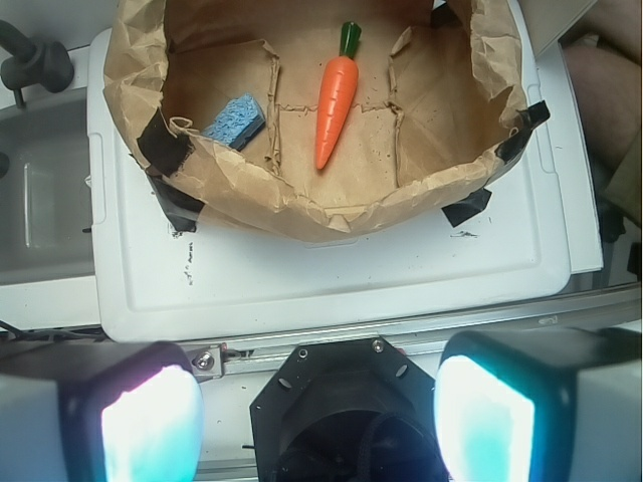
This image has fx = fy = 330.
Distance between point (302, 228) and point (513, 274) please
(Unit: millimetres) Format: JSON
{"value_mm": 212}
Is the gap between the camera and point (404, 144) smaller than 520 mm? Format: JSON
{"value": true}
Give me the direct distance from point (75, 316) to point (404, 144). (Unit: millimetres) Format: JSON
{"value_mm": 332}
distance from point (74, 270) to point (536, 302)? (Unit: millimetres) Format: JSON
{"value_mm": 414}
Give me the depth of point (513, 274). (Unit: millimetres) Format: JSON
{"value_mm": 275}
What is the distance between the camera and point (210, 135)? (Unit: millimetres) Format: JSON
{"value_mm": 268}
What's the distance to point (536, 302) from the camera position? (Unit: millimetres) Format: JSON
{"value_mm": 275}
